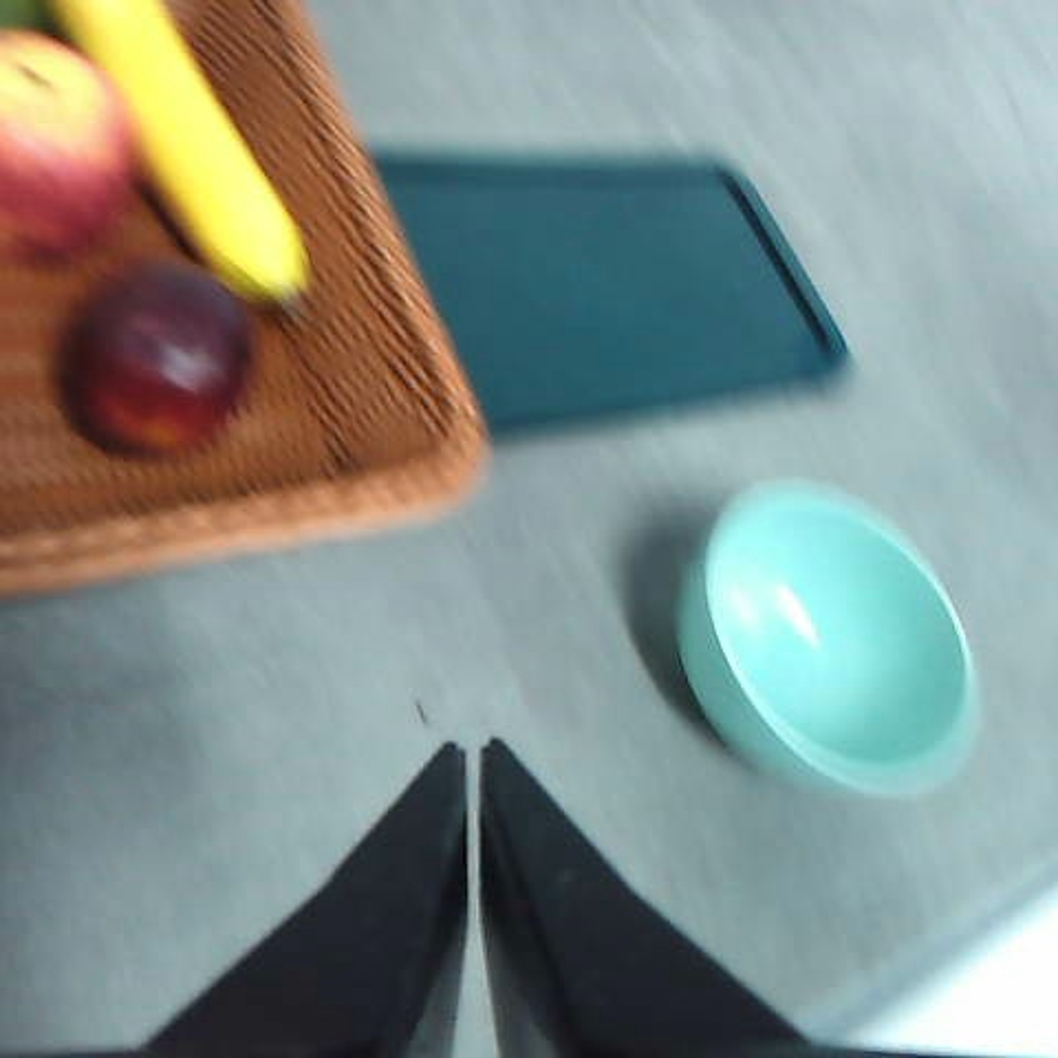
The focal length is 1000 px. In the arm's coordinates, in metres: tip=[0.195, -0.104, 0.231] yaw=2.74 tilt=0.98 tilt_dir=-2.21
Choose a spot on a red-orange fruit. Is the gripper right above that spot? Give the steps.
Red-orange fruit: at (20, 137)
Going straight down, the gripper lands at: (234, 1014)
Gap right in the picture ≈ -0.109 m
Gap up in the picture ≈ 0.236 m
Picture right, in the arm's axes = (cos(yaw), sin(yaw)) = (cos(2.74), sin(2.74)) = (-0.920, 0.391)
Picture up, in the arm's axes = (-sin(yaw), cos(yaw)) = (-0.391, -0.920)
Move = gap right × picture right + gap up × picture up = -0.109 × (-0.920, 0.391) + 0.236 × (-0.391, -0.920) = (0.008, -0.260) m
Target = tip + move = (0.195, -0.104) + (0.008, -0.260) = (0.203, -0.364) m
Length of the move = √(0.008² + (-0.260)²) = 0.260 m
Lined up (within 0.02 m)? 0.260 ≥ 0.02, so no
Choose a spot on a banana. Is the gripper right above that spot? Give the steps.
Banana: at (188, 144)
Going straight down, the gripper lands at: (234, 1014)
Gap right in the picture ≈ -0.062 m
Gap up in the picture ≈ 0.282 m
Picture right, in the arm's axes = (cos(yaw), sin(yaw)) = (cos(2.74), sin(2.74)) = (-0.920, 0.391)
Picture up, in the arm's axes = (-sin(yaw), cos(yaw)) = (-0.391, -0.920)
Move = gap right × picture right + gap up × picture up = -0.062 × (-0.920, 0.391) + 0.282 × (-0.391, -0.920) = (-0.053, -0.284) m
Target = tip + move = (0.195, -0.104) + (-0.053, -0.284) = (0.142, -0.388) m
Length of the move = √((-0.053)² + (-0.284)²) = 0.289 m
Lined up (within 0.02 m)? 0.289 ≥ 0.02, so no
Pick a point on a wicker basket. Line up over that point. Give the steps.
Wicker basket: at (417, 375)
Going straight down, the gripper lands at: (234, 1014)
Gap right in the picture ≈ 0.030 m
Gap up in the picture ≈ 0.200 m
Picture right, in the arm's axes = (cos(yaw), sin(yaw)) = (cos(2.74), sin(2.74)) = (-0.920, 0.391)
Picture up, in the arm's axes = (-sin(yaw), cos(yaw)) = (-0.391, -0.920)
Move = gap right × picture right + gap up × picture up = 0.030 × (-0.920, 0.391) + 0.200 × (-0.391, -0.920) = (-0.106, -0.172) m
Target = tip + move = (0.195, -0.104) + (-0.106, -0.172) = (0.089, -0.276) m
Length of the move = √((-0.106)² + (-0.172)²) = 0.202 m
Lined up before the move (within 0.02 m)? 0.202 ≥ 0.02, so no
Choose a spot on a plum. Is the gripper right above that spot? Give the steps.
Plum: at (155, 360)
Going straight down, the gripper lands at: (234, 1014)
Gap right in the picture ≈ -0.056 m
Gap up in the picture ≈ 0.171 m
Picture right, in the arm's axes = (cos(yaw), sin(yaw)) = (cos(2.74), sin(2.74)) = (-0.920, 0.391)
Picture up, in the arm's axes = (-sin(yaw), cos(yaw)) = (-0.391, -0.920)
Move = gap right × picture right + gap up × picture up = -0.056 × (-0.920, 0.391) + 0.171 × (-0.391, -0.920) = (-0.015, -0.179) m
Target = tip + move = (0.195, -0.104) + (-0.015, -0.179) = (0.180, -0.283) m
Length of the move = √((-0.015)² + (-0.179)²) = 0.180 m
Lined up (within 0.02 m)? 0.180 ≥ 0.02, so no
